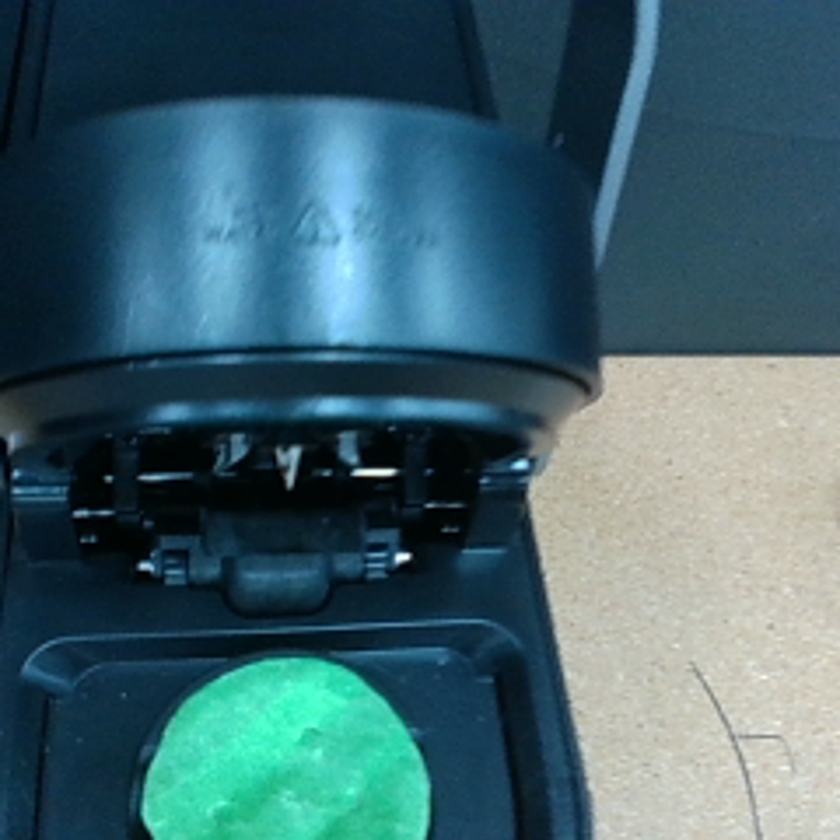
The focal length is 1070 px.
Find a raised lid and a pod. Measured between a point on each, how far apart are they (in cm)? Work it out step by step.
Raised lid: at (274, 264), depth ≈ 13.5 cm
Pod: at (285, 754), depth ≈ 21.0 cm
Gap in the image plane ≈ 8.5 cm
Depth gap = 21.0 - 13.5 = 7.5 cm
Total distance = √(gap in the image plane² + depth gap²) = √(8.5² + 7.5²) = 11.3 cm
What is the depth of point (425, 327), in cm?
13.9
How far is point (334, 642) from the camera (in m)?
0.229
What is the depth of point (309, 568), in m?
0.224
